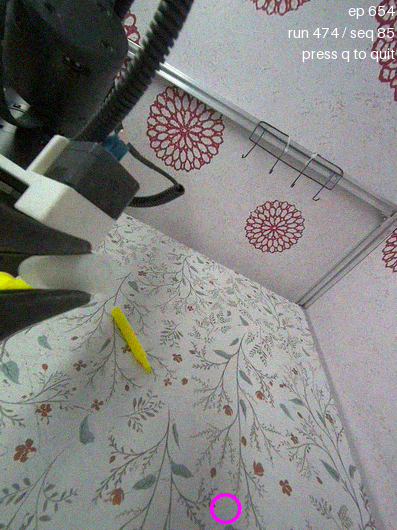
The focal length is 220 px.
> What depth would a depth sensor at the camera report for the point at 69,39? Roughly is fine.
Approximately 117 millimeters.
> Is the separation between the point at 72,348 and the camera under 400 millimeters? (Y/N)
Y.
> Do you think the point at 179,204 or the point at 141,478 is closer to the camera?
The point at 141,478.
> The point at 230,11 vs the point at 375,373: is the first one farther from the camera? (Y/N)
Y.
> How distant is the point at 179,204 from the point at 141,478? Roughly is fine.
Approximately 661 millimeters.
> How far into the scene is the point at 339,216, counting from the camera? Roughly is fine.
Approximately 662 millimeters.
